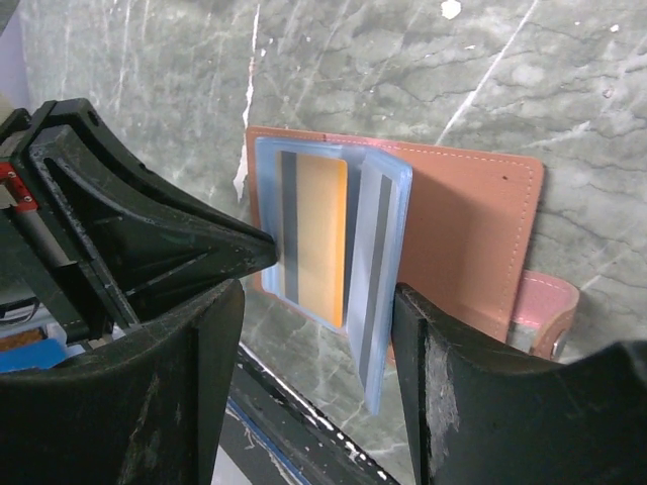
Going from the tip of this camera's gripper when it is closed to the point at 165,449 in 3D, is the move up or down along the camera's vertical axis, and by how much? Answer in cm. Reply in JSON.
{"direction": "down", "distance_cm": 2.4}

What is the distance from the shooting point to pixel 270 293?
0.26 m

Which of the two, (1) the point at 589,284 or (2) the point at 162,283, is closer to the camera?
(1) the point at 589,284

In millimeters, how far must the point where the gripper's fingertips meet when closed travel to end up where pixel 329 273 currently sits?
50

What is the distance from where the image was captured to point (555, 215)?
13.8cm

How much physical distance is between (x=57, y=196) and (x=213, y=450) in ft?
0.37

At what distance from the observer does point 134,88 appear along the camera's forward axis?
334 millimetres

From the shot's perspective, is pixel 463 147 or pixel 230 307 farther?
pixel 463 147

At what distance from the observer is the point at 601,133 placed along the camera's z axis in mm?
125

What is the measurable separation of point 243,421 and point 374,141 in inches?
9.34

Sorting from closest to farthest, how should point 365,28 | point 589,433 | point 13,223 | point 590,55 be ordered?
point 589,433 < point 590,55 < point 13,223 < point 365,28

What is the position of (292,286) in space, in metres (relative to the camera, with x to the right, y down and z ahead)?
(-0.022, 0.027, 0.226)

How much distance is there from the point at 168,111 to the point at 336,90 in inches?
6.74

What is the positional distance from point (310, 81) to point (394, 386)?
0.16m

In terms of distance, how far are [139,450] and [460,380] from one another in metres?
0.06

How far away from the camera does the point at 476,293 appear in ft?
0.53

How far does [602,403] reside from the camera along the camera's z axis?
0.120 feet

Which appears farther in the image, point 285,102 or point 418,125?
point 285,102

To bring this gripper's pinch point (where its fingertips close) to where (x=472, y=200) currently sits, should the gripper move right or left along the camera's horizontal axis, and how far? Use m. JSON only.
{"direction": "right", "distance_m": 0.059}

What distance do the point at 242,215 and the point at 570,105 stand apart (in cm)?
19.4

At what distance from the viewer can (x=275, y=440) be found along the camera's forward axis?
0.937 ft

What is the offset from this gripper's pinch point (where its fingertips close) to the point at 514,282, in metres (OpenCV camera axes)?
(0.073, -0.001, 0.001)

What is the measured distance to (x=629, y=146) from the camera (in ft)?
0.40

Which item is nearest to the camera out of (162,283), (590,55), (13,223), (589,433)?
(589,433)

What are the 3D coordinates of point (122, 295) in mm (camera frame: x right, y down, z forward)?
(-99, 27, 188)

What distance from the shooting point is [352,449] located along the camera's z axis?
0.23 metres

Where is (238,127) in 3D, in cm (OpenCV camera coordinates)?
(-5.8, -7.0, 24.9)
